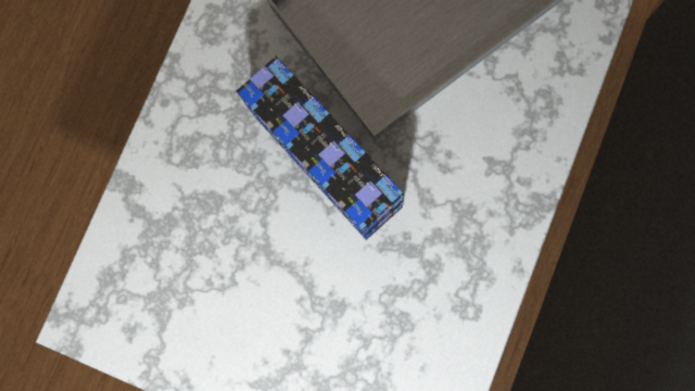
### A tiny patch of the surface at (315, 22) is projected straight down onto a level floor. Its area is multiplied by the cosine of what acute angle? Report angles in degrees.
0 degrees.

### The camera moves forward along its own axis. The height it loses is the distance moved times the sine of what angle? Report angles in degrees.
81 degrees.

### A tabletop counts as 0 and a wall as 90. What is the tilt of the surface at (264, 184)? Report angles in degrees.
0 degrees.

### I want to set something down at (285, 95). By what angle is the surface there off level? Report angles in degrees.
0 degrees.

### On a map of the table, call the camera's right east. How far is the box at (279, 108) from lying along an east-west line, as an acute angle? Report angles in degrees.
48 degrees.

